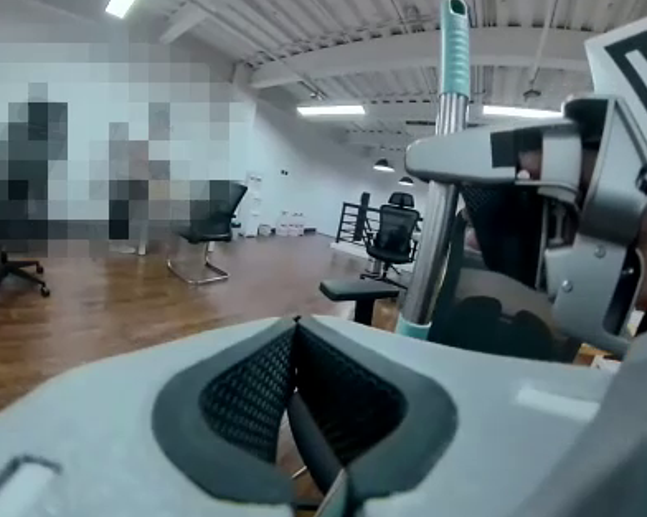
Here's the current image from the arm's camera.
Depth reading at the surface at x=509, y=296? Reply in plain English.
The image puts the surface at x=509, y=296 at a depth of 62 centimeters.

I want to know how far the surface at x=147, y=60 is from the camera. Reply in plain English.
The depth of the surface at x=147, y=60 is 203 centimeters.

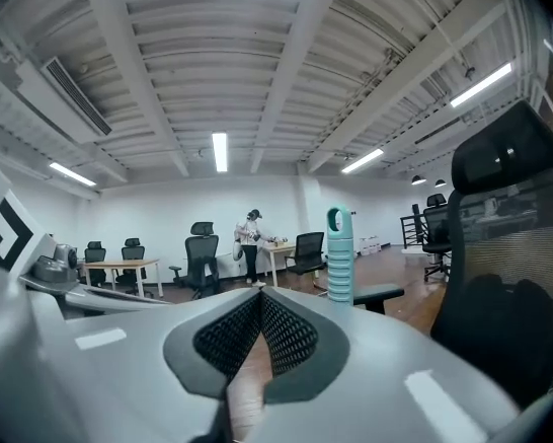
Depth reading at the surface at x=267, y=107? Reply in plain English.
The image puts the surface at x=267, y=107 at a depth of 194 centimeters.

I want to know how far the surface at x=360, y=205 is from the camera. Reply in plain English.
The depth of the surface at x=360, y=205 is 471 centimeters.

